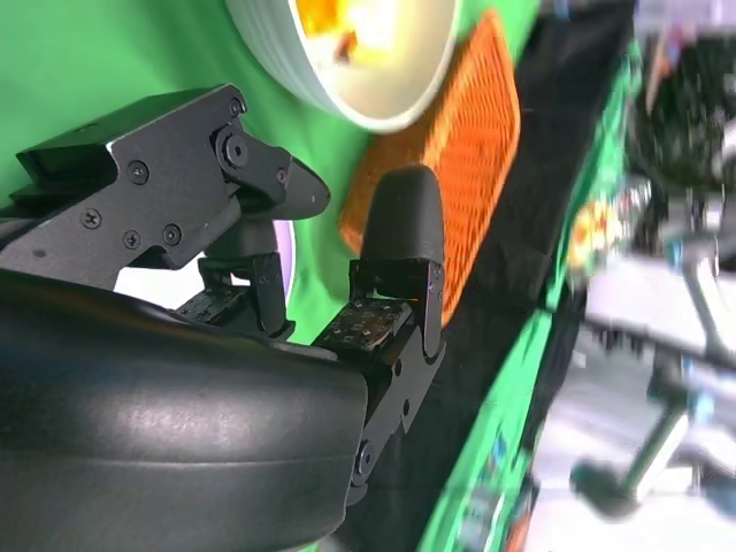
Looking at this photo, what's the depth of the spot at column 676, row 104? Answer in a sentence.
The range from the camera to the spot at column 676, row 104 is 351.1 centimeters.
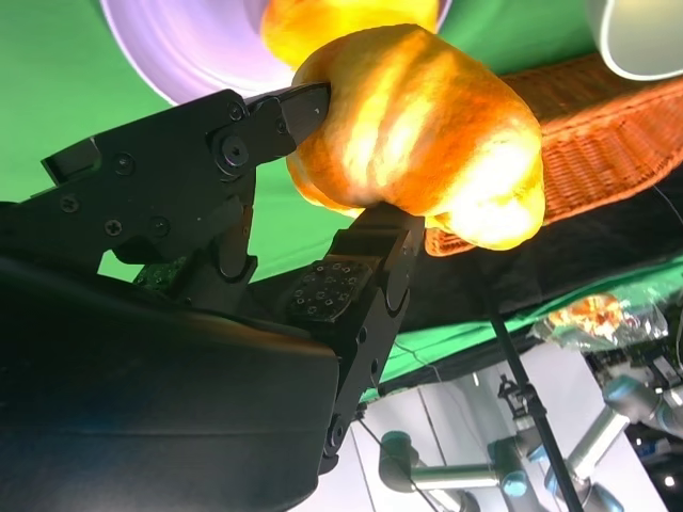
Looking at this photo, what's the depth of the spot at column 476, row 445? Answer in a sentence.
The range from the camera to the spot at column 476, row 445 is 160.0 centimeters.
